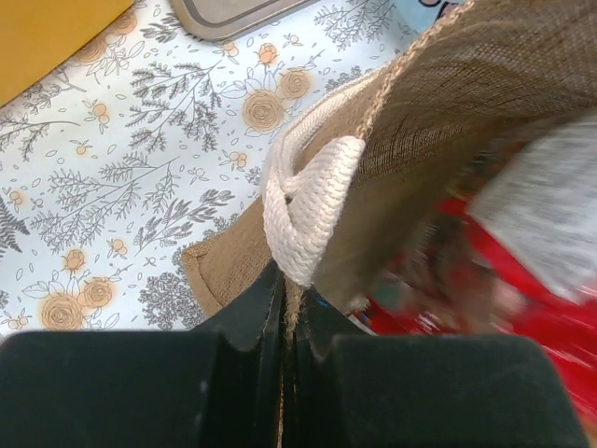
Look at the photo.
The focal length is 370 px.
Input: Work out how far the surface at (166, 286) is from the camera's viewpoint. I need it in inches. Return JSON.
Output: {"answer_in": 14}
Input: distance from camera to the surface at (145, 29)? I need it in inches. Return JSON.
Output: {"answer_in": 14}
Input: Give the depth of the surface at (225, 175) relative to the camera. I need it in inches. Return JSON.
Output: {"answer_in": 14}
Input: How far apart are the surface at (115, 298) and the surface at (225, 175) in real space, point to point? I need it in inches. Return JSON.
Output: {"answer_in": 6}
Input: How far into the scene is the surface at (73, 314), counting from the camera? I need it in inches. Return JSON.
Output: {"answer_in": 14}
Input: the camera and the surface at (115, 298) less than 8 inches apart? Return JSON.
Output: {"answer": false}
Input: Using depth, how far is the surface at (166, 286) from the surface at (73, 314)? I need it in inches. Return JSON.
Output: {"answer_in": 4}
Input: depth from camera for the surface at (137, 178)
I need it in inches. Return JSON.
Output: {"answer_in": 14}
